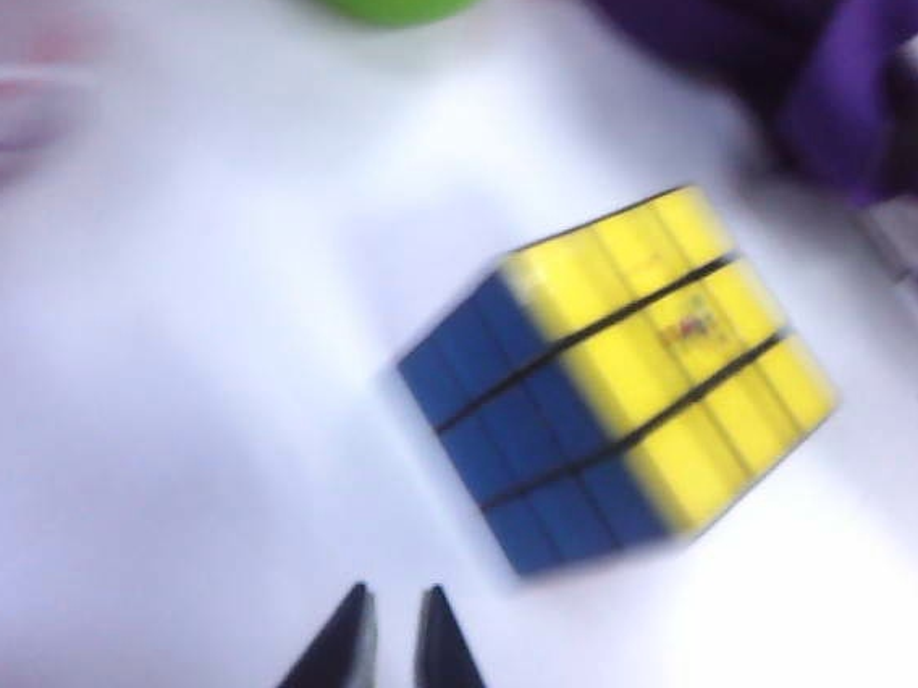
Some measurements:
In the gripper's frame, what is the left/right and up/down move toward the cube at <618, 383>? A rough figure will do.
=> 3 centimetres right, 1 centimetre up
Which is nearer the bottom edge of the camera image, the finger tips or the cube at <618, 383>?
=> the finger tips
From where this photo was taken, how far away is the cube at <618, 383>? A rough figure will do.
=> 12 centimetres
